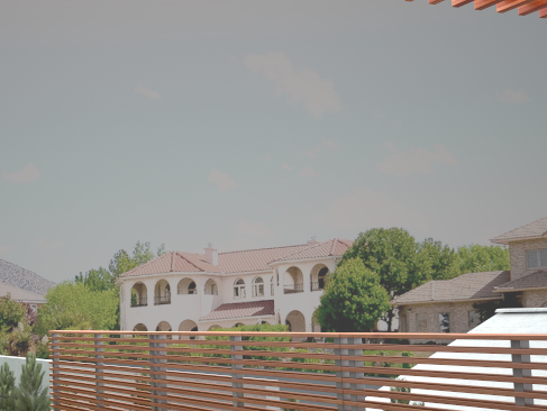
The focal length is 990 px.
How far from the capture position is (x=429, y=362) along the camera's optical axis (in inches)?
270

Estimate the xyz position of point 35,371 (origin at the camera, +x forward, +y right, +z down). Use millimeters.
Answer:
(19119, -4644, 3230)

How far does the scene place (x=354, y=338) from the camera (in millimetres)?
7678

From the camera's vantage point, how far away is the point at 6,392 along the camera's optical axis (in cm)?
1906

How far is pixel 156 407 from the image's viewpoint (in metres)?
10.9

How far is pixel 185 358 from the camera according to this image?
10113mm

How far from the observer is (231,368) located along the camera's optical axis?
934cm

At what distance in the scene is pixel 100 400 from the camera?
486 inches

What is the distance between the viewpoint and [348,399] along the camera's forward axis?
7.81m

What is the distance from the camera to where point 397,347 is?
7.15 m

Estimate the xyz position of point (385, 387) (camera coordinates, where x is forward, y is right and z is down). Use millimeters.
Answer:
(17087, 1895, 3102)

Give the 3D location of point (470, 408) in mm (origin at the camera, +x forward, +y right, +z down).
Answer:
(14819, 2866, 2971)
